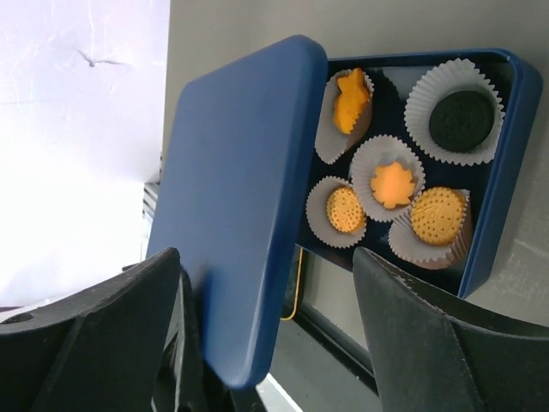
**gripper pushed 200 mm where it points... still short of the tin seen at (506, 172)?**
no

**Does the tin seen at (506, 172) lie on the left-hand or right-hand side of the gripper?**
right

